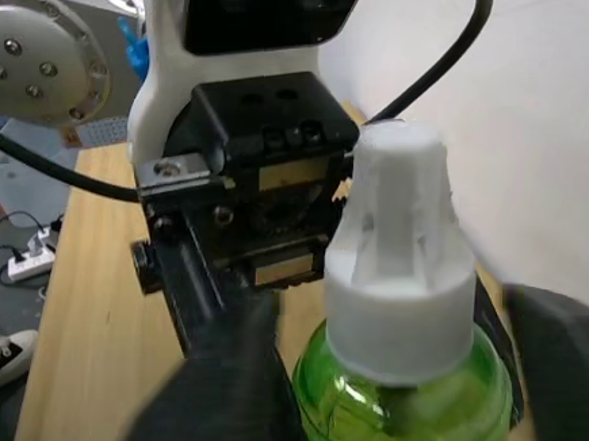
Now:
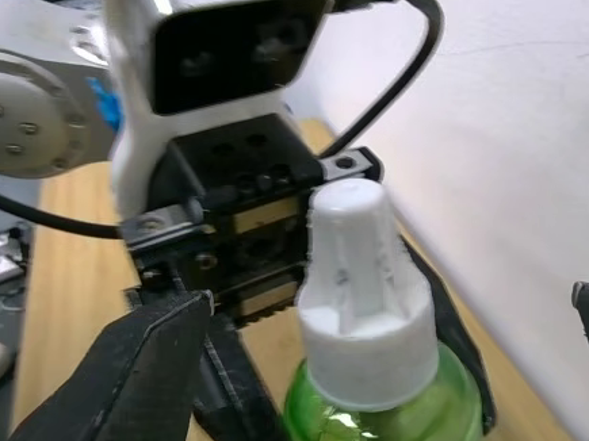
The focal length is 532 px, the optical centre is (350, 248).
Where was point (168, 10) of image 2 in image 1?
out of view
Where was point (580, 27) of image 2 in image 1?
out of view
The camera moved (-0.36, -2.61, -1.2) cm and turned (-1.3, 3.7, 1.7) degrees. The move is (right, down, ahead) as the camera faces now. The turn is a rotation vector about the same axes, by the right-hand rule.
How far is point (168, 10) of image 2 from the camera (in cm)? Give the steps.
Match in image 1: out of view, so can't triangulate
Estimated depth ≈ 10.1 cm
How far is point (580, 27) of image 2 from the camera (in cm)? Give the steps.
Match in image 1: out of view, so can't triangulate
Estimated depth ≈ 23.1 cm
